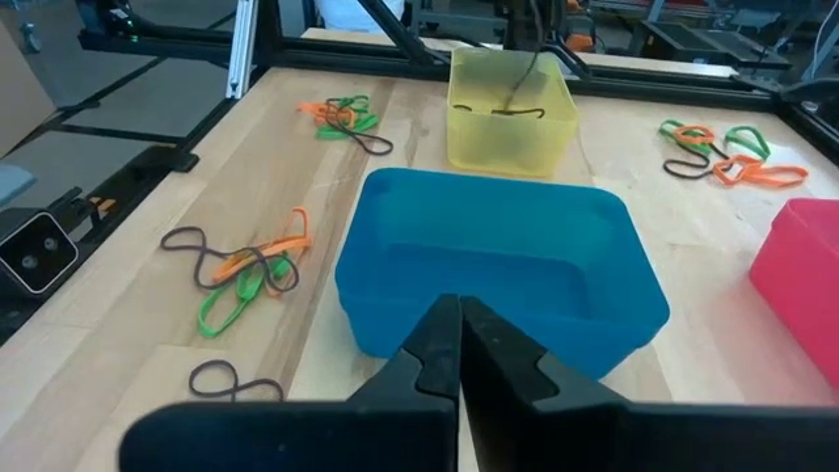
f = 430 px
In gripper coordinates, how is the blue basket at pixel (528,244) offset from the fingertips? Right 7.6 centimeters, then down 7.0 centimeters, then forward 22.4 centimeters
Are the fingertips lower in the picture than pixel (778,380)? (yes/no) No
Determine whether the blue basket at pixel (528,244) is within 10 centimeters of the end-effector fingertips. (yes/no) No
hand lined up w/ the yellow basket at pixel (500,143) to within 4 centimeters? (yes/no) No
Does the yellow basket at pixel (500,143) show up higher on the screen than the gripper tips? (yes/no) Yes
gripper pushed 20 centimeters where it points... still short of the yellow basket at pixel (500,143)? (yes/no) Yes
